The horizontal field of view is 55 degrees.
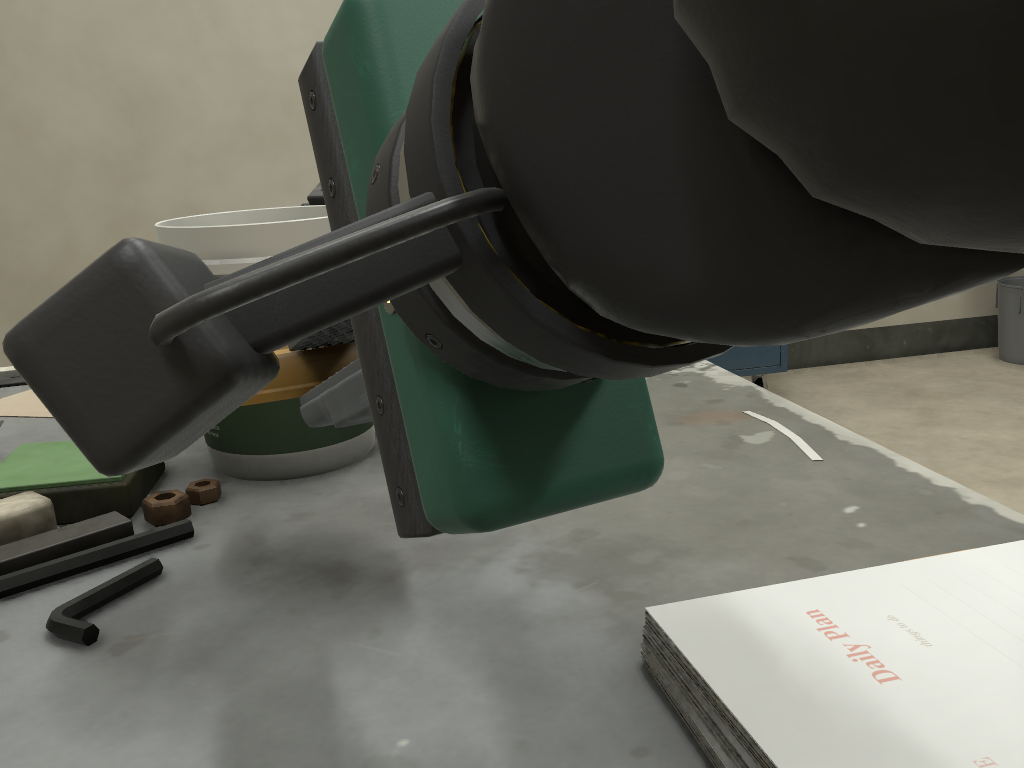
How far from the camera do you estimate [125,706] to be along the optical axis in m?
0.319

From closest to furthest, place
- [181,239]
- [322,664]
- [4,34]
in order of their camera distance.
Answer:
1. [322,664]
2. [181,239]
3. [4,34]

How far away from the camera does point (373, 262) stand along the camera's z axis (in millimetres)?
140

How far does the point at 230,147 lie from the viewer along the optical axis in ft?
9.544

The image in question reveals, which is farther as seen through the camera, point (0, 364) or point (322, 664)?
point (0, 364)

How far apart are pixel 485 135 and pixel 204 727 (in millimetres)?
239

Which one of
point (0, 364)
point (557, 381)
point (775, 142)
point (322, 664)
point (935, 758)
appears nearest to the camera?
point (775, 142)

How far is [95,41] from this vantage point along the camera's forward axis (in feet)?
9.099

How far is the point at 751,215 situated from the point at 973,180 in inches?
1.54

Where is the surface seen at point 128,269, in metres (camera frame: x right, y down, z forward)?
(-0.049, -0.014, 0.124)

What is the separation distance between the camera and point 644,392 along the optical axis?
20.2 cm

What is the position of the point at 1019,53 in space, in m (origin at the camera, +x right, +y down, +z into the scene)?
(0.036, -0.023, 0.069)

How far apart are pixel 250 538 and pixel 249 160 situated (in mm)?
2671

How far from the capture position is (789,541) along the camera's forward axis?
411 millimetres

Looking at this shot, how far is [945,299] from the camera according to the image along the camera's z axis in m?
3.487

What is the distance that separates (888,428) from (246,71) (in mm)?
2113

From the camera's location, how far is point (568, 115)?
0.125 m

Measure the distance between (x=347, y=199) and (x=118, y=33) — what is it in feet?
9.662

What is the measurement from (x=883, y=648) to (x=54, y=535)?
0.346 metres

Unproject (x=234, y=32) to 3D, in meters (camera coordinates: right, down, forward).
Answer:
(-0.805, -1.019, 2.837)

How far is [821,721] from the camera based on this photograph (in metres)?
0.257

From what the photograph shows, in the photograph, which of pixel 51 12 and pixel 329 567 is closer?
pixel 329 567
